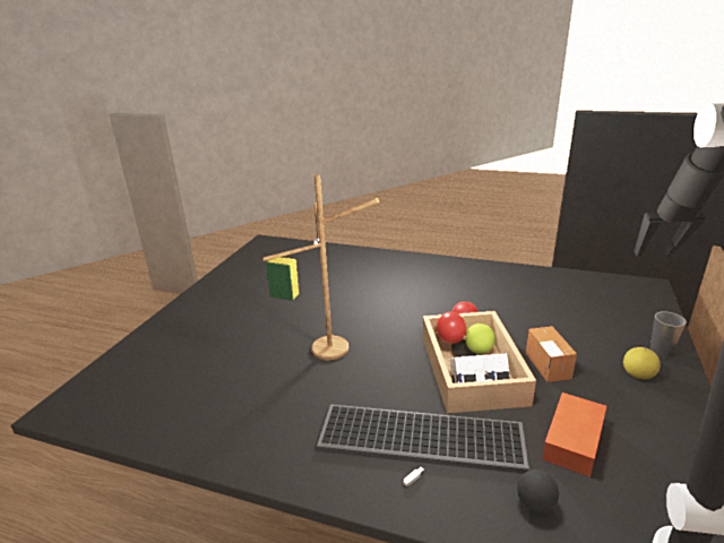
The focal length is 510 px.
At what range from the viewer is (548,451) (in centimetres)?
102.9

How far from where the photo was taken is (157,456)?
1.088 metres

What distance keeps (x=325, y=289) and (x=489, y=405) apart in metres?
0.489

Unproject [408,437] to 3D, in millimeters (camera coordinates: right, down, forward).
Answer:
(100, 354, 1090)

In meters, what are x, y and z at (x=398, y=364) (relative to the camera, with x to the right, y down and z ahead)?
(0.096, 0.245, 1.340)

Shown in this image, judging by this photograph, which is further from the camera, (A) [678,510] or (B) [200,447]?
(B) [200,447]

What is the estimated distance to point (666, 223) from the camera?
7.265ft

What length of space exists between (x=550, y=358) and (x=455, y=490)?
0.424 meters

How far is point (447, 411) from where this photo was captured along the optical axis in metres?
1.171

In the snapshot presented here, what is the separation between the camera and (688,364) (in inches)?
51.18

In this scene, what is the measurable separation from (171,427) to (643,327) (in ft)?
4.211

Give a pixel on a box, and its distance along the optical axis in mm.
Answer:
(575, 434), 1035 mm

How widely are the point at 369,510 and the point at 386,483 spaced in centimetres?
6.9

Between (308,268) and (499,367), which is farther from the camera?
(308,268)

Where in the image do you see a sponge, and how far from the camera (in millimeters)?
(282, 278), 1179 millimeters

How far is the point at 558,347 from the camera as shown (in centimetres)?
125.4

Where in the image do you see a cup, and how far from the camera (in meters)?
[666, 334], 1.283 meters

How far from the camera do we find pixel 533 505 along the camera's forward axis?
0.907 meters

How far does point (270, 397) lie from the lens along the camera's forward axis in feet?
4.077

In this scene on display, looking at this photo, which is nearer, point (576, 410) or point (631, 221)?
point (576, 410)
